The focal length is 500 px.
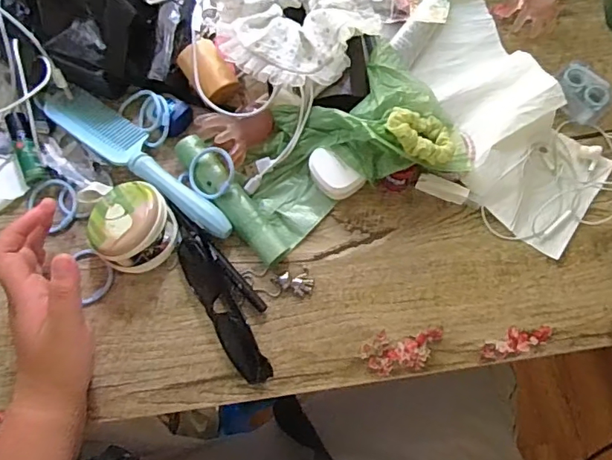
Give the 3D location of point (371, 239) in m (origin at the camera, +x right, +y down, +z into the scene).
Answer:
(0.061, 0.009, 0.461)

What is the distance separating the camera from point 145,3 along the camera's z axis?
0.512 metres

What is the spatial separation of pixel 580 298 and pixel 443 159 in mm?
178

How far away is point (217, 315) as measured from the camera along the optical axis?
1.391 feet

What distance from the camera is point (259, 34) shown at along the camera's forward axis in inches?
17.95

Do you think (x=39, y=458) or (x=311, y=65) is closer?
(x=39, y=458)

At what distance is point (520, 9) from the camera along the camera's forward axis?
50.4 centimetres

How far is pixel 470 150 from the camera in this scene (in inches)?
17.86

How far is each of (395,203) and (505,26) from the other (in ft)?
0.763

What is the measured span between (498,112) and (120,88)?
0.358 metres

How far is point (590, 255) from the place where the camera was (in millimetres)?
452

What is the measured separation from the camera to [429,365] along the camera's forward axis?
430 millimetres

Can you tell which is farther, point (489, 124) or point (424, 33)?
point (424, 33)

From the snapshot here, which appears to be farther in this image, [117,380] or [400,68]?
[400,68]

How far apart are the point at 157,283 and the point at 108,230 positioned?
66mm

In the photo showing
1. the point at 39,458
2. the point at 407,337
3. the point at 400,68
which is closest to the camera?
the point at 39,458

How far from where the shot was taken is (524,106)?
0.446m

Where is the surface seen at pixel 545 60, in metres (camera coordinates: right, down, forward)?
(0.247, -0.174, 0.507)

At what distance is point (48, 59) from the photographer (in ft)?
1.515

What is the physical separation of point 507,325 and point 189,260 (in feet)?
0.942

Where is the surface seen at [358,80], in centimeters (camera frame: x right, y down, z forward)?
(5.1, -14.2, 47.4)

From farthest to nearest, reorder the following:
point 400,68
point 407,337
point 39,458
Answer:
1. point 400,68
2. point 407,337
3. point 39,458

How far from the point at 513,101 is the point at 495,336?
21.5 centimetres
